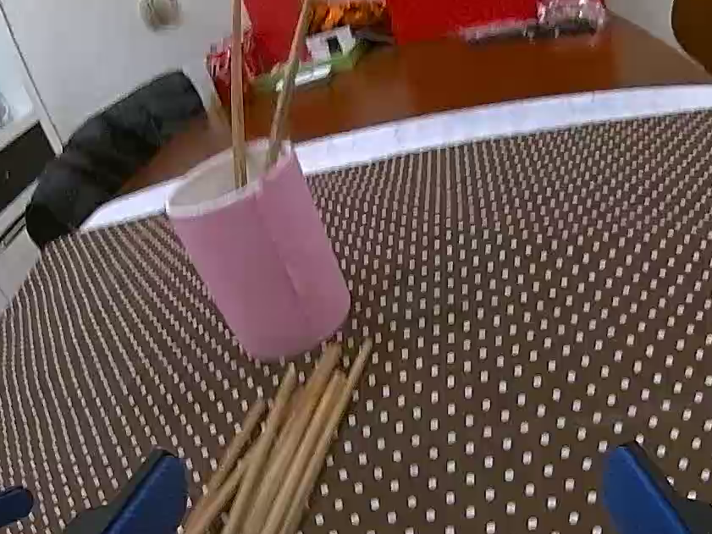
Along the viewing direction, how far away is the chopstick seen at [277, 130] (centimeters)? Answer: About 28.6 cm
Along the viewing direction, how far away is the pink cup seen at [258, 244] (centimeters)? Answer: About 26.6 cm
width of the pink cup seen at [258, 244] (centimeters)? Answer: About 7.5 cm
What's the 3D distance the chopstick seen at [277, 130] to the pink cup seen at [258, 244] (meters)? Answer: About 0.072 m
